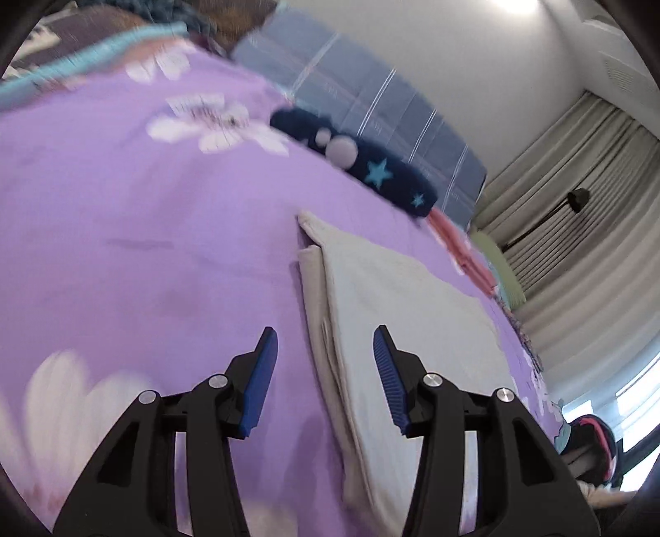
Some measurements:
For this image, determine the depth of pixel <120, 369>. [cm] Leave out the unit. 8.0
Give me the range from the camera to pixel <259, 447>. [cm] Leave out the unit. 9.7
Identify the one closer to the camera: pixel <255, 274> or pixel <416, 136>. pixel <255, 274>
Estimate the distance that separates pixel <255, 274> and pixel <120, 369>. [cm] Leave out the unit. 10.5
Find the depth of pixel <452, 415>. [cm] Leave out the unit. 5.8
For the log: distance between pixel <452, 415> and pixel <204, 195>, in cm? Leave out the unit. 20.6
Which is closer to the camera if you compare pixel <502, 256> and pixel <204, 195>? pixel <204, 195>
